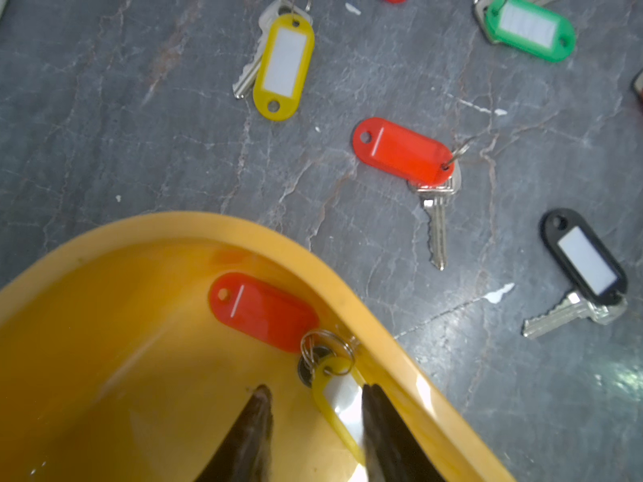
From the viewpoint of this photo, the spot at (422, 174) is 12.9 cm away.
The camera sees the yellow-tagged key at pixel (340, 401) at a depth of 11.3 cm.
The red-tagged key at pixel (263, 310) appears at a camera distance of 11.5 cm.
